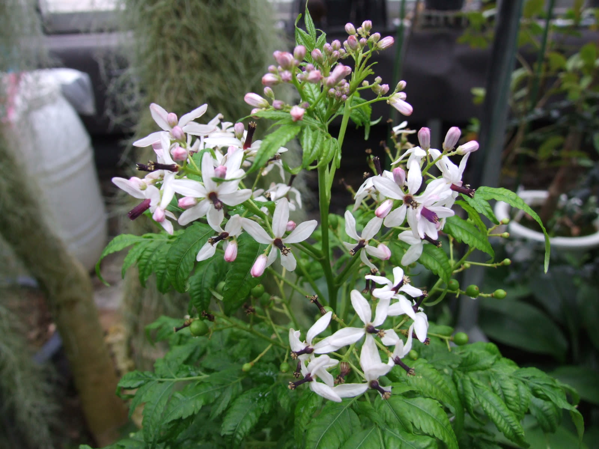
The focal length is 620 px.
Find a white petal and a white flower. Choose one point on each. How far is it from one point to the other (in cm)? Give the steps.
White petal: pixel (339, 340), depth ≈ 15.6 cm
White flower: pixel (175, 124), depth ≈ 16.5 cm
Offset in the image plane ≈ 7.1 cm
Depth offset = 16.5 - 15.6 = 0.9 cm
Distance = √(offset in the image plane² + depth offset²) = √(7.1² + 0.9²) = 7.2 cm
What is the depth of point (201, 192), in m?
0.15
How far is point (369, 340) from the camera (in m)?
0.16
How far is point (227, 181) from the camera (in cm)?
14.4
